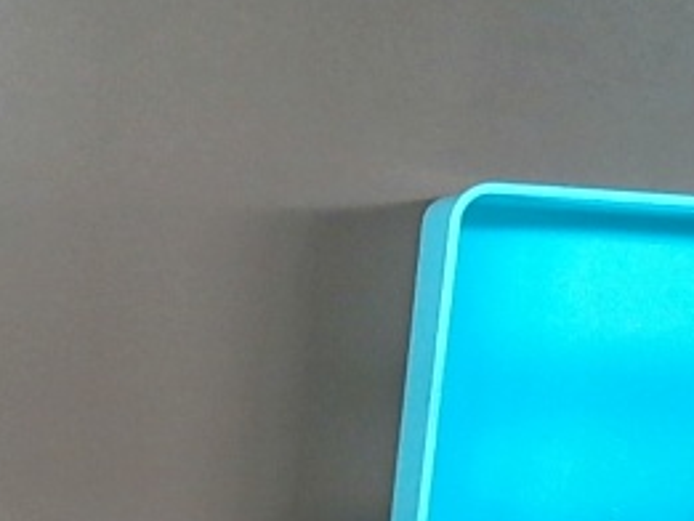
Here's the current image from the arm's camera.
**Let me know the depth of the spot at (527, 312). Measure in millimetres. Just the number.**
511

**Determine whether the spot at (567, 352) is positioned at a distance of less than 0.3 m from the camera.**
no

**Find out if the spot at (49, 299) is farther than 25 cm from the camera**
yes

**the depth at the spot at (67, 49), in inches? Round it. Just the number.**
19

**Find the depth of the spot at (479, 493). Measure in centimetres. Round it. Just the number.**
52

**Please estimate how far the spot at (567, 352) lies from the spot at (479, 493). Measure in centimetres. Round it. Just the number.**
8

